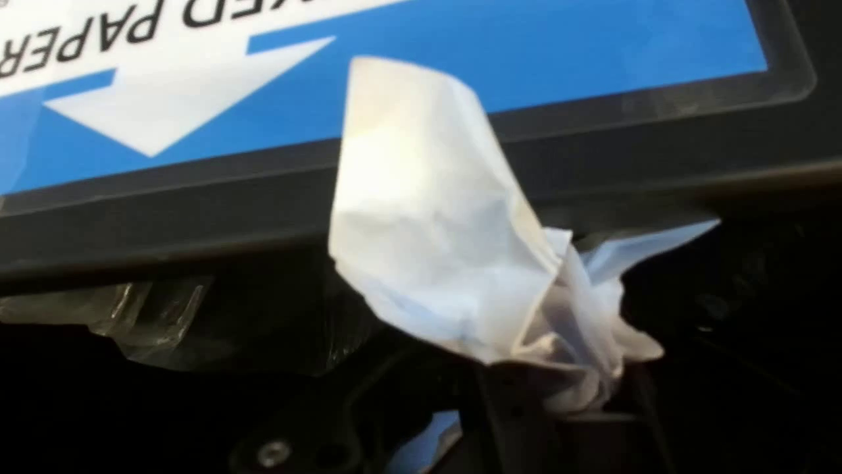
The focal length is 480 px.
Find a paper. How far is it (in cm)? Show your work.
Pixel: (471, 277)
Opposite edges: (345, 123), (611, 390)
Apparent span = √((611 - 345)² + (390 - 123)²) = 377 px
Physical span ≈ 8.3 cm
Distance from the camera = focal length × physical span / apparent span = 480 × 8.3 / 377 = 10.6 cm
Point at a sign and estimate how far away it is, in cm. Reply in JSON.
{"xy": [150, 83], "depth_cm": 13.8}
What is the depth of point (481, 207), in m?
0.098
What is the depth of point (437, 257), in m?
0.101
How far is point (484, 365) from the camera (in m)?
0.100
